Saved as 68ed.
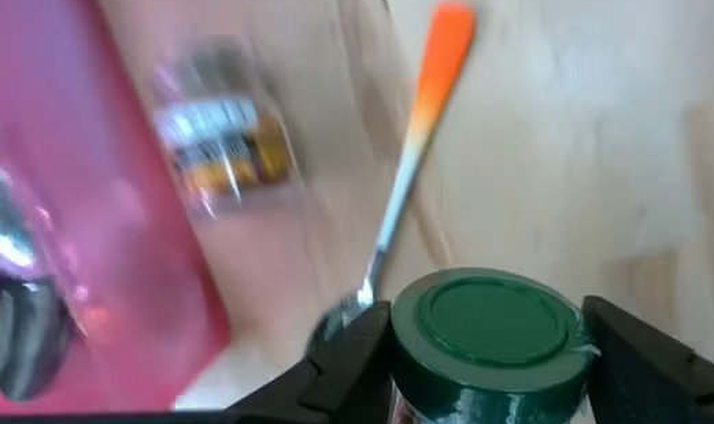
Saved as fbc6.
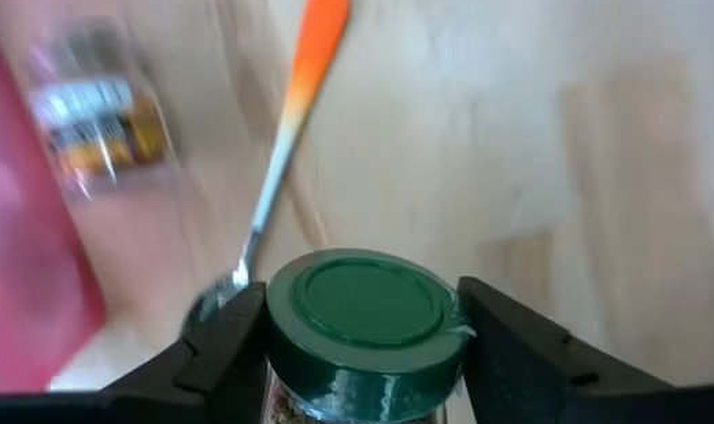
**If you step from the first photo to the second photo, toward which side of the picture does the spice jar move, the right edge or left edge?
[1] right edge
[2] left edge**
2

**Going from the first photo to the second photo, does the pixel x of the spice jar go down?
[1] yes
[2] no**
1

